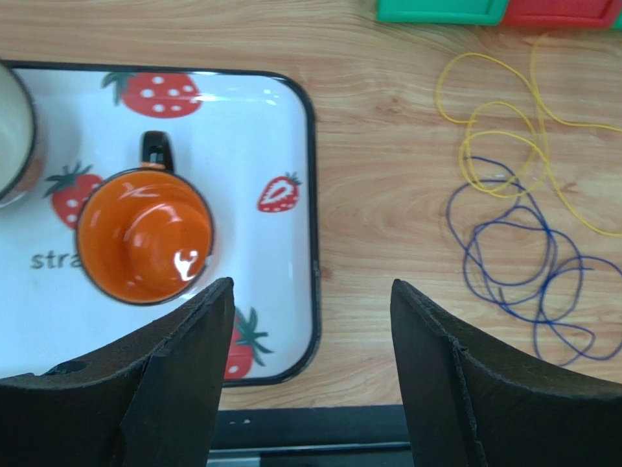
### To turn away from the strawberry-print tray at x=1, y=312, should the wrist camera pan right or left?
right

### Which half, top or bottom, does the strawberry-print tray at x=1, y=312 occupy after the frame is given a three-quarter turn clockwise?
bottom

